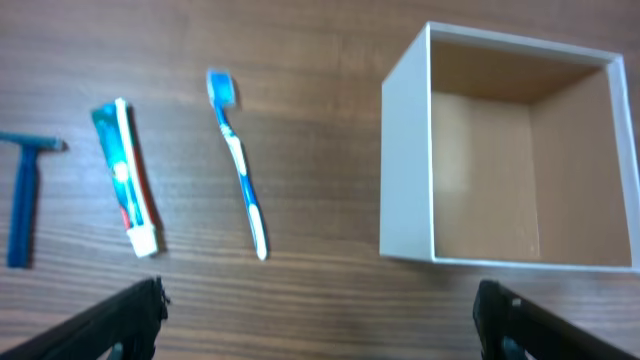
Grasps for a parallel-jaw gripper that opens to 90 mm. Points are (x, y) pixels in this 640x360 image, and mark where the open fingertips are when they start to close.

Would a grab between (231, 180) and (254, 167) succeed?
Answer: Yes

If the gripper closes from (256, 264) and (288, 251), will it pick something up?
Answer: No

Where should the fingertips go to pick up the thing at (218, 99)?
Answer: [[229, 168], [252, 159]]

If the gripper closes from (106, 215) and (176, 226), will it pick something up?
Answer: Yes

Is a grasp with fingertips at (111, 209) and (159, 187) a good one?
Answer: Yes

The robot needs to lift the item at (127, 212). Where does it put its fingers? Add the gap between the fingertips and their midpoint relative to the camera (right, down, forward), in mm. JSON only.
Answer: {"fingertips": [[103, 184], [154, 171]], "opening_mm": 44, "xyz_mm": [-172, -3, 290]}

